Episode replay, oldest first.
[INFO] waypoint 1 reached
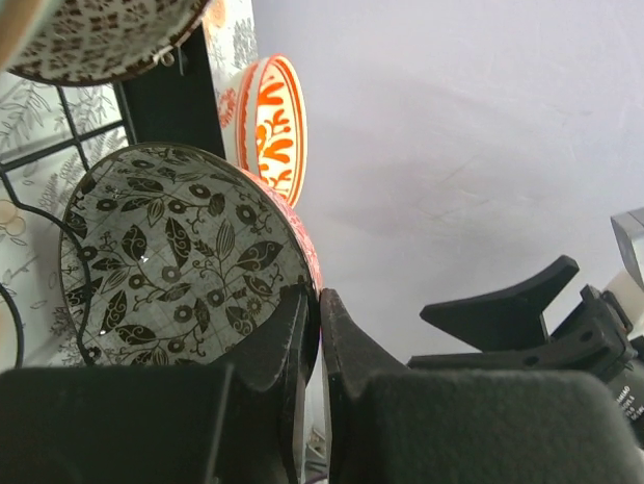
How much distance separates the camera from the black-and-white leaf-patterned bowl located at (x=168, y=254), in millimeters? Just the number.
189
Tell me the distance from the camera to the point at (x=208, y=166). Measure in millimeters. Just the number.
165
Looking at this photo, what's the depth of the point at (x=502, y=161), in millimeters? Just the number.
428
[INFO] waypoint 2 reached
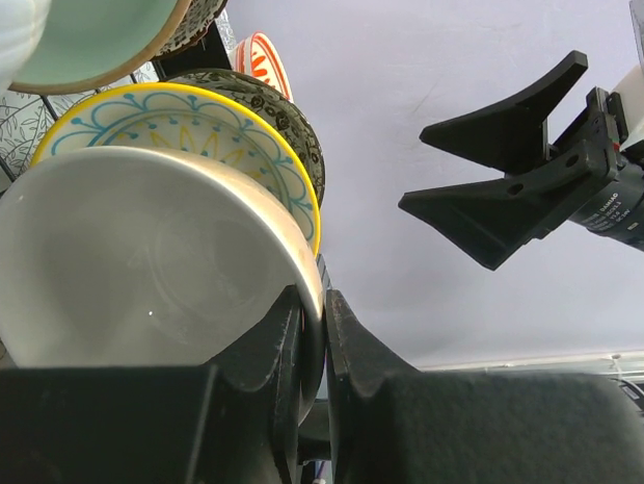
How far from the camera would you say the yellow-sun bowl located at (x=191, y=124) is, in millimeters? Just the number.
170
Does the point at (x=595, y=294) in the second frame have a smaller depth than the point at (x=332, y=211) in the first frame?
nope
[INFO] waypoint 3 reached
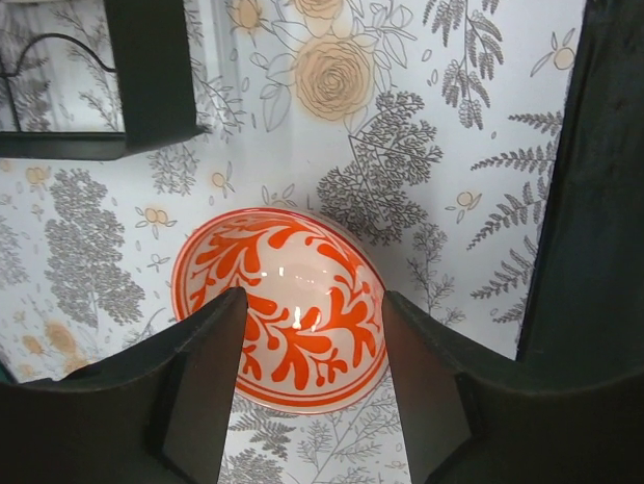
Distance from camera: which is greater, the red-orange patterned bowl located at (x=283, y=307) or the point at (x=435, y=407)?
red-orange patterned bowl located at (x=283, y=307)
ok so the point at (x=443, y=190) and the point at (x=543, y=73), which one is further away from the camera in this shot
point at (x=443, y=190)
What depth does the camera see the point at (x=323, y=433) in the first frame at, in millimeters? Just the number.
702
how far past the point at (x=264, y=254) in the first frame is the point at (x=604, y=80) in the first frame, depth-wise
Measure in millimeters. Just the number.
193
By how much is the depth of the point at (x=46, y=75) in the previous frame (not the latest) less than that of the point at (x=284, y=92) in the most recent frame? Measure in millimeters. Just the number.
75
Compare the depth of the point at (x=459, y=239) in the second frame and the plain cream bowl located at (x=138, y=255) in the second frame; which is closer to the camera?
plain cream bowl located at (x=138, y=255) in the second frame
